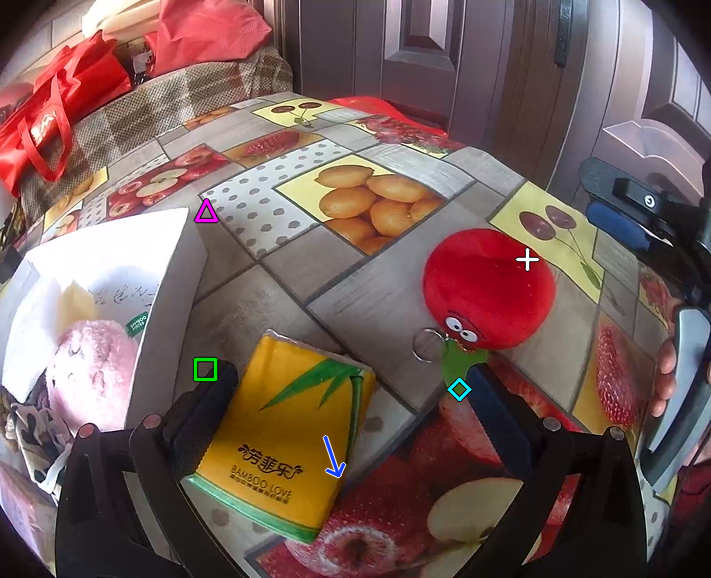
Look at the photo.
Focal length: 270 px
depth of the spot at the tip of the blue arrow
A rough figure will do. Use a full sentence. Judging by eye, the spot at the tip of the blue arrow is 3 inches from the camera.
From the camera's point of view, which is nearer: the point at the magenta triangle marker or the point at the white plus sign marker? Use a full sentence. Comparing the point at the magenta triangle marker with the point at the white plus sign marker, the nearer to the camera is the point at the white plus sign marker.
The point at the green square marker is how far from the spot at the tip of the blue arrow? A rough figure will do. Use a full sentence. The spot at the tip of the blue arrow and the point at the green square marker are 3 inches apart.
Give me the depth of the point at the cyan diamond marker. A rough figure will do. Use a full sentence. Judging by eye, the point at the cyan diamond marker is 5 inches from the camera.
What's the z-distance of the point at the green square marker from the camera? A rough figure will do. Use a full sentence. The distance from the camera to the point at the green square marker is 5 inches.
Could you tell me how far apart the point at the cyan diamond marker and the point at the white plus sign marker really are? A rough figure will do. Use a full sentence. The actual distance between the point at the cyan diamond marker and the point at the white plus sign marker is close to 3 inches.
